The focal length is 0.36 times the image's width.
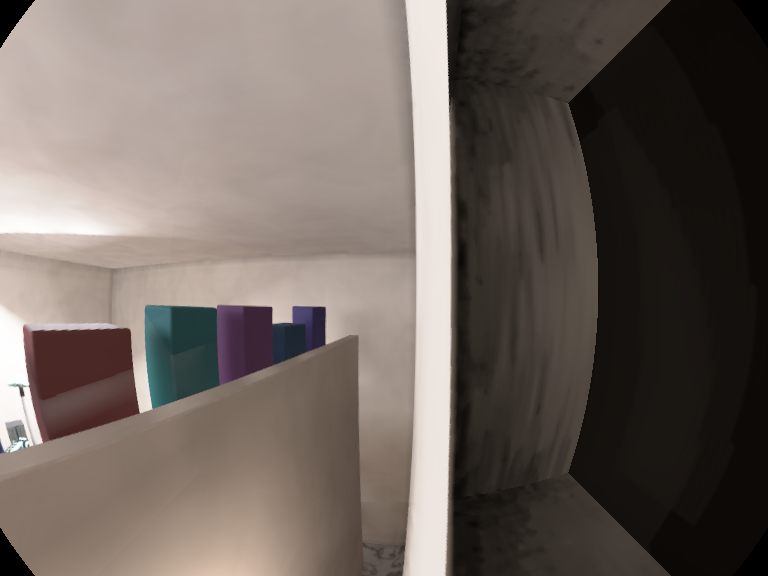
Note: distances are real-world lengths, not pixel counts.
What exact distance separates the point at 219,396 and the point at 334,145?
2.126 ft

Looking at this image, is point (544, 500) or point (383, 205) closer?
point (544, 500)

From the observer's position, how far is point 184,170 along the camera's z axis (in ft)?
2.14

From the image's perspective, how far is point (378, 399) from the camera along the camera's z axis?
2.00 m

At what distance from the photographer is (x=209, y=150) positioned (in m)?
0.58

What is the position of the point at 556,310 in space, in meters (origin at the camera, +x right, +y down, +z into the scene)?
(0.099, 0.013, 0.135)

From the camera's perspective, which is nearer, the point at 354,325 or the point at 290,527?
the point at 290,527

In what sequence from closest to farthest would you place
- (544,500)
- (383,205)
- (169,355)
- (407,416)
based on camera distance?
(544,500) → (169,355) → (383,205) → (407,416)

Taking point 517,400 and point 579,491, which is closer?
point 579,491

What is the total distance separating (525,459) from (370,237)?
1.54 metres

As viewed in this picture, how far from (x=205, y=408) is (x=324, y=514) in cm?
94.7

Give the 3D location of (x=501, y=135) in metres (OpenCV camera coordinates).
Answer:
(0.108, -0.140, 0.207)

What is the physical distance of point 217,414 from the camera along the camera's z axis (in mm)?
419

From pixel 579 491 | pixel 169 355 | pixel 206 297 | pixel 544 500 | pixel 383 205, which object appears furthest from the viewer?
pixel 206 297

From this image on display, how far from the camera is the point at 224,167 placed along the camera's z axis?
686 mm

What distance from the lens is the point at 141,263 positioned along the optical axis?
2277 mm

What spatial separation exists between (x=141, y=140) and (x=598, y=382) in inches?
36.34

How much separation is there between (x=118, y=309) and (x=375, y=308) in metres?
3.60

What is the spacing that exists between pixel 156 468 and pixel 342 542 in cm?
149.7

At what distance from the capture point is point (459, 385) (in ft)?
1.51

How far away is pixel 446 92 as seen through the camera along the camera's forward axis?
0.01m

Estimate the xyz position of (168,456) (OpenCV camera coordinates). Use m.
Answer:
(-0.338, 0.265, 0.274)

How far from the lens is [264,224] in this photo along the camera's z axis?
1.30m
